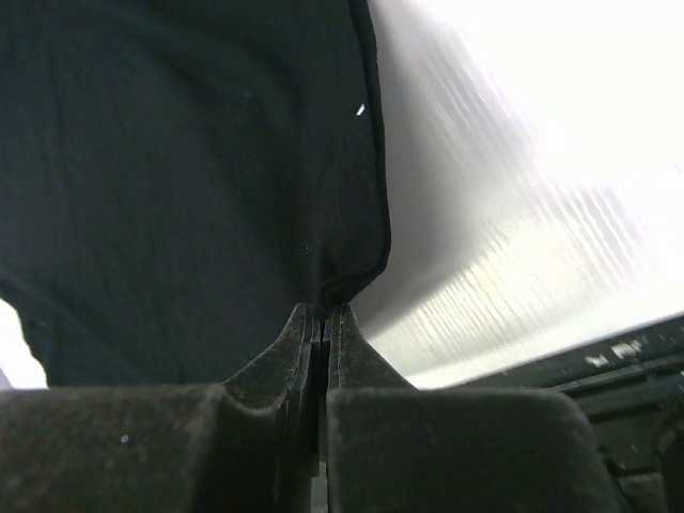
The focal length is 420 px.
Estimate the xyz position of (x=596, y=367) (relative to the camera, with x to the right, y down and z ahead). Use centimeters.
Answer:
(13.5, 5.8, 22.2)

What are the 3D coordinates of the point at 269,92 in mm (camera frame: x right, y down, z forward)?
(-45, -101, 253)

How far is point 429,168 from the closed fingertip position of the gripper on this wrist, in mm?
119

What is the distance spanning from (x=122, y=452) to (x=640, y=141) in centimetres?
22.0

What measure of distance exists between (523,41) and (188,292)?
30.4 centimetres

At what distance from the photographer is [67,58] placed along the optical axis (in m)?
0.33

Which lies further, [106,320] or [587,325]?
[106,320]

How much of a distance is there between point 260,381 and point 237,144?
0.23m

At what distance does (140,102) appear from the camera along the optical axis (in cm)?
30.7

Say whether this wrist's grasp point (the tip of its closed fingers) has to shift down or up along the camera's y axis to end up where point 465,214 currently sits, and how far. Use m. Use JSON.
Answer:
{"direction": "up", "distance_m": 0.044}

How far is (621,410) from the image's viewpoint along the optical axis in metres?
0.22

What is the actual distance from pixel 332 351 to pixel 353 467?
68 millimetres

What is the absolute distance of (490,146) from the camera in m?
0.21

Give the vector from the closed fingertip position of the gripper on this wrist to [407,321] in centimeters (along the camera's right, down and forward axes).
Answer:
(4.6, 2.0, 11.9)

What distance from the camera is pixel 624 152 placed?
0.609ft

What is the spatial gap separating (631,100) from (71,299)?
0.53 meters

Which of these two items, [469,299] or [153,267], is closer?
[469,299]

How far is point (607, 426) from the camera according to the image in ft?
0.75

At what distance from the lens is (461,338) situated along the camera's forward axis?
0.25 meters

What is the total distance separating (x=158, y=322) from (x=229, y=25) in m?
0.27

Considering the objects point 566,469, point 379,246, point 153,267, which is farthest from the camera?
point 153,267

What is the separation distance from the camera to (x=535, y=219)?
21.2cm

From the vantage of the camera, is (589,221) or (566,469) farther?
(589,221)

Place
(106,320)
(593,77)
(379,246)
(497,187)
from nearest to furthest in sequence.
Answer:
1. (593,77)
2. (497,187)
3. (379,246)
4. (106,320)

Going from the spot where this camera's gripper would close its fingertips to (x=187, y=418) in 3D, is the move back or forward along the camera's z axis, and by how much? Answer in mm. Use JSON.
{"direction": "back", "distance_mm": 117}

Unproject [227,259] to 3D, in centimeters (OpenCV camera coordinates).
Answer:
(-9.0, 0.0, 32.1)

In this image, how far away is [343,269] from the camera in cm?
26.6
